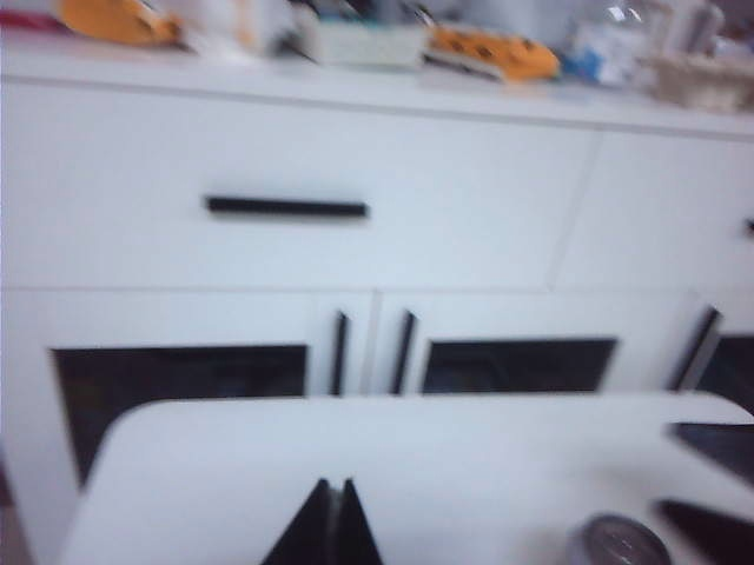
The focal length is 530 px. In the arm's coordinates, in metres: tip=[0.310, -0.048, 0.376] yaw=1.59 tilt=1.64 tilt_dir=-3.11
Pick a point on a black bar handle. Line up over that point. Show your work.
Black bar handle: at (216, 203)
Spot straight below the gripper: below the image
Gap right in the image ≈ -0.141 m
Gap up in the image ≈ 0.396 m
Image right, in the arm's axes = (cos(yaw), sin(yaw)) = (cos(1.59), sin(1.59)) = (-0.019, 1.000)
Image up, in the arm's axes = (-sin(yaw), cos(yaw)) = (-1.000, -0.019)
Move = gap right × image right + gap up × image up = -0.141 × (-0.019, 1.000) + 0.396 × (-1.000, -0.019) = (-0.393, -0.149) m
Target = tip + move = (0.310, -0.048) + (-0.393, -0.149) = (-0.083, -0.197) m
Distance to move = √((-0.393)² + (-0.149)²) = 0.420 m
Already lined up (within 0.02 m)? 0.420 ≥ 0.02, so no
